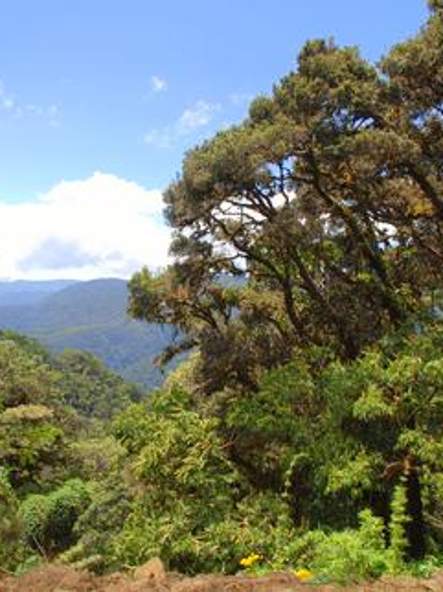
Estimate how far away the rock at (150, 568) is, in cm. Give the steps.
Endpoints: (133, 571), (167, 571)
Real span: about 17.3 cm
Apparent span = 167 - 133 = 34 px
Focal length: about 650 px
Distance = focal length * real span / apparent span = 650 * 17.3 / 34 = 330.7 cm
